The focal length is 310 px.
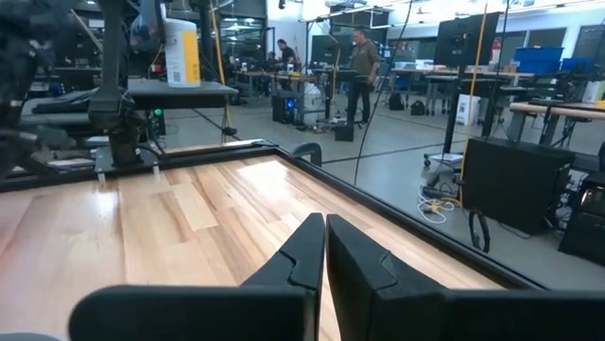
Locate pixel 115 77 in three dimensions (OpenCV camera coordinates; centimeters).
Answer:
(-37.7, -19.4, 62.4)

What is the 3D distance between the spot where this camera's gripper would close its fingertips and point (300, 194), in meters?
0.507

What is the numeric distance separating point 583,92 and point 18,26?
321.2cm

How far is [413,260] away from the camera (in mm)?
418

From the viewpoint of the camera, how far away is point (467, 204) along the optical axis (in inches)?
89.55

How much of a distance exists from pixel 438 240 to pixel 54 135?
579 mm

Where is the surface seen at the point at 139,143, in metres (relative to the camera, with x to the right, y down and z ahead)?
(-0.407, -0.072, 0.775)

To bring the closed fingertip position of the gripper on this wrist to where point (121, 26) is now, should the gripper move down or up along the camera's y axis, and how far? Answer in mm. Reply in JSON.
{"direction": "up", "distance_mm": 318}

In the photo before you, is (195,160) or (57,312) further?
(195,160)

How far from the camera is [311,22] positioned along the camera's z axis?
4.590 m

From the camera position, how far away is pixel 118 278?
1.205 feet

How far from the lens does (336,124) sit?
13.821 ft

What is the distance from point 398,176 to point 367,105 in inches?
72.88

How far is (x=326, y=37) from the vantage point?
4392mm

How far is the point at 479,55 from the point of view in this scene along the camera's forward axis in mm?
2257

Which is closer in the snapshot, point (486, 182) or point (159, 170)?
point (159, 170)

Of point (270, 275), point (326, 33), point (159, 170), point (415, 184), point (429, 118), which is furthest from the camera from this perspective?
point (429, 118)

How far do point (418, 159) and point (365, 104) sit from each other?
4.515 ft

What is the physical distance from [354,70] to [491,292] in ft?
14.543

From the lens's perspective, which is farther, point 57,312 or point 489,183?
point 489,183

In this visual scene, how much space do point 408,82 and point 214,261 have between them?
5.202 meters

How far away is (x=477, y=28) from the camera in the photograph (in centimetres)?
224.3

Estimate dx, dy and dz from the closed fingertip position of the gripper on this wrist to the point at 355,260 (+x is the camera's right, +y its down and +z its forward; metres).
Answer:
(0.002, 0.002, -0.040)

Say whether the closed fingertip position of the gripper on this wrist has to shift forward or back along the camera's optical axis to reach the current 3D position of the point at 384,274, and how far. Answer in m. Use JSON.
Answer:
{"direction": "back", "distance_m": 0.045}

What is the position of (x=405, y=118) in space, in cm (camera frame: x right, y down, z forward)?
(179.4, -90.8, 524.6)

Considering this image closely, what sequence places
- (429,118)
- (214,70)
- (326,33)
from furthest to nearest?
(429,118)
(326,33)
(214,70)

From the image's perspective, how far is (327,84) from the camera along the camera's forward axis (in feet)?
14.569
